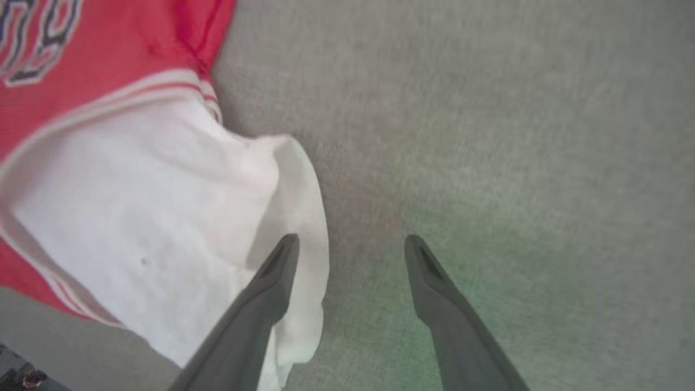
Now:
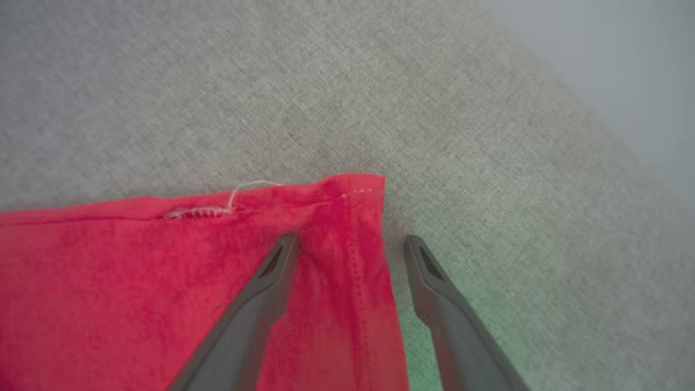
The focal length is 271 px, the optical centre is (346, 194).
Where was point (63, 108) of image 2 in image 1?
out of view
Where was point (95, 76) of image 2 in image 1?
out of view
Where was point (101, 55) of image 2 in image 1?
out of view
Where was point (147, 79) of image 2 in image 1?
out of view
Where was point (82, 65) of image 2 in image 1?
out of view
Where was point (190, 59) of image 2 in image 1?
out of view
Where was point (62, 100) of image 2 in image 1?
out of view
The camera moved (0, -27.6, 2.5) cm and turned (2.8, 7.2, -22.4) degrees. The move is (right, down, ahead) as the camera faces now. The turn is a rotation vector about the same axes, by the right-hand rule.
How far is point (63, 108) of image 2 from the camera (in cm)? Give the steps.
Same point in image 1: out of view, so can't triangulate
Estimated depth ≈ 10.8 cm
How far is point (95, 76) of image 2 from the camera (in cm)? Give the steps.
Same point in image 1: out of view, so can't triangulate
Estimated depth ≈ 11.1 cm
